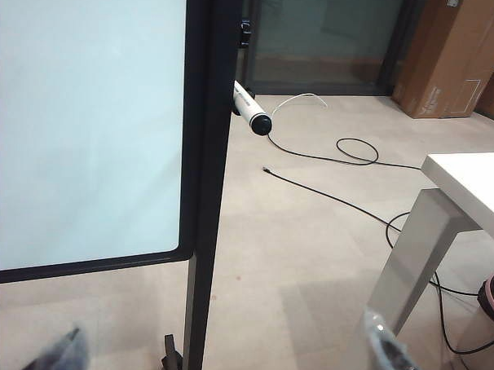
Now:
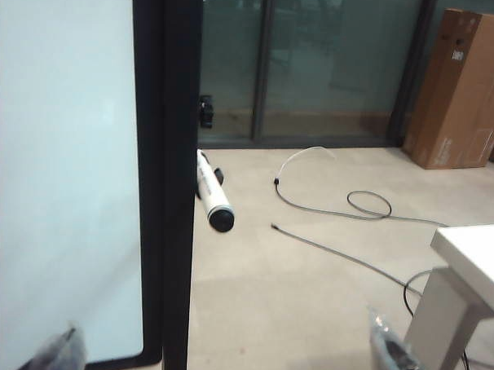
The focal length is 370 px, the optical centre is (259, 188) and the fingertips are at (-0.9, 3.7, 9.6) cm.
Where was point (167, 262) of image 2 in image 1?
[204, 168]
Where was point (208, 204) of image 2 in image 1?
[248, 112]
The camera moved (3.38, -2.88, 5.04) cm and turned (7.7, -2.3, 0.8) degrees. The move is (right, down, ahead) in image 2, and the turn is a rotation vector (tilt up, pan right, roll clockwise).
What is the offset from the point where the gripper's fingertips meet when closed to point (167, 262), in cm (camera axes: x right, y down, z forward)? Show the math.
Same point in image 1: (204, 168)
Lens distortion: small
With the camera's turn undone = (204, 168) rotated by (-7.7, 2.3, -0.8) degrees = (219, 218)
Shift in x = 219 - 167 = 52 px
Pixels from centre = 219 - 259 = -40 px
Depth = (focal length * move right - pixels from centre * move ahead) / shift = (370 * 3.38 - (-40) * 5.04) / 52 = (1250.6 - (-201.6)) / 52 = 1452.2 / 52 = 27.9 cm
Right of the camera = (x - centre x) * depth / focal length = (167 - 259) * 27.9 / 370 = -6.9 cm
Down from the camera = (y - centre y) * depth / focal length = (262 - 188) * 27.9 / 370 = 5.6 cm
From the fingertips = (right, down, depth) - fingertips = (-6.9, 5.6, 27.9) - (-0.9, 3.7, 9.6) = (-6.0, 1.9, 18.3) cm
Between the fingers? no
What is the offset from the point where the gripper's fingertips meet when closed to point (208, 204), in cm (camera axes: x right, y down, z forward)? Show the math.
Same point in image 1: (248, 112)
Lens distortion: small
With the camera's turn undone = (248, 112) rotated by (-7.7, 2.3, -0.8) degrees = (262, 163)
Shift in x = 262 - 208 = 54 px
Pixels from centre = 262 - 259 = 3 px
Depth = (focal length * move right - pixels from centre * move ahead) / shift = (370 * 3.38 - 3 * 5.04) / 54 = (1250.6 - 15.12) / 54 = 1235.48 / 54 = 22.9 cm
Right of the camera = (x - centre x) * depth / focal length = (208 - 259) * 22.9 / 370 = -3.2 cm
Down from the camera = (y - centre y) * depth / focal length = (204 - 188) * 22.9 / 370 = 1.0 cm
From the fingertips = (right, down, depth) - fingertips = (-3.2, 1.0, 22.9) - (-0.9, 3.7, 9.6) = (-2.3, -2.7, 13.3) cm
Between the fingers? no
